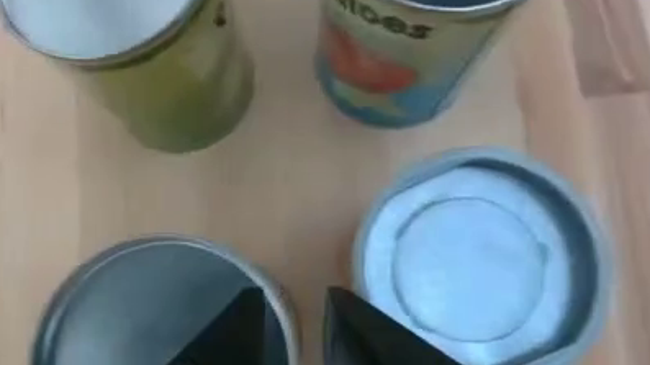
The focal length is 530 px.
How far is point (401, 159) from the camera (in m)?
0.260
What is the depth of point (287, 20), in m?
0.278
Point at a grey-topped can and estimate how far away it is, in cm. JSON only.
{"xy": [485, 265], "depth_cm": 14.5}
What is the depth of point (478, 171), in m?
0.148
